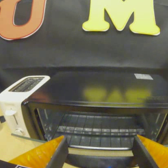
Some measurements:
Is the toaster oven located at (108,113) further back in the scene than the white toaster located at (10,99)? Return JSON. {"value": false}
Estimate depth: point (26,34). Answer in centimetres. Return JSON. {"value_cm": 54.8}
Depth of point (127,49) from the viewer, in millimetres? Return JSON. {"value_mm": 545}
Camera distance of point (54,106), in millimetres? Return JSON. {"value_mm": 212}
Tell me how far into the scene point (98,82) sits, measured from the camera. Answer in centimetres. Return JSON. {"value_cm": 31.8}
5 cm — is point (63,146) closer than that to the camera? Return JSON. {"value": false}
